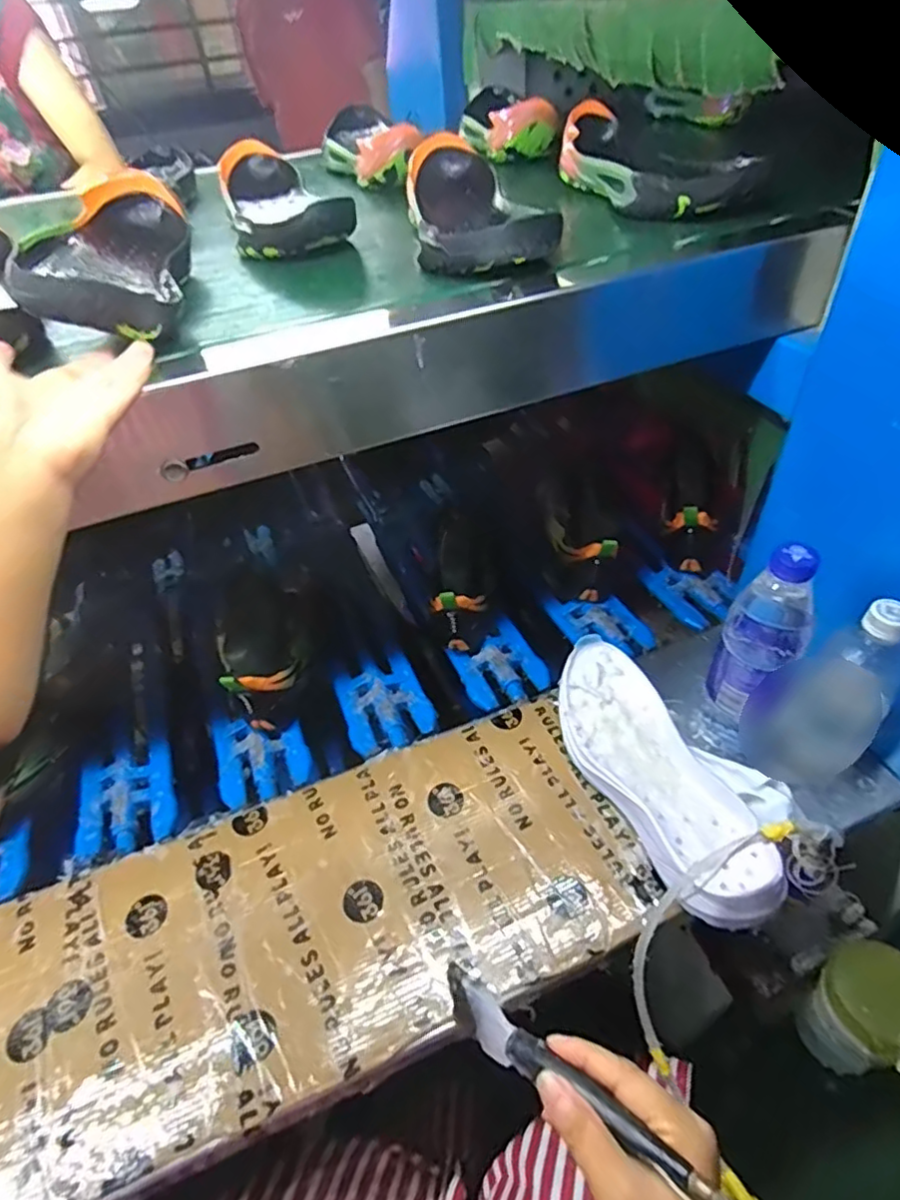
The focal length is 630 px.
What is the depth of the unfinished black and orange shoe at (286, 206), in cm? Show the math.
Edges: (223, 198), (354, 199)
Real size across the line of sight ≈ 12.8 cm
Apparent size = √((354 - 223)² + (199 - 198)²) = 131 px
Depth = focal length · real size / apparent size = 630 · 12.8 / 131 = 61.6 cm
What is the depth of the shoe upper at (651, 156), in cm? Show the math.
Edges: (563, 124), (754, 193)
Real size across the line of sight ≈ 19.2 cm
Apparent size = √((754 - 563)² + (193 - 124)²) = 203 px
Depth = focal length · real size / apparent size = 630 · 19.2 / 203 = 59.6 cm
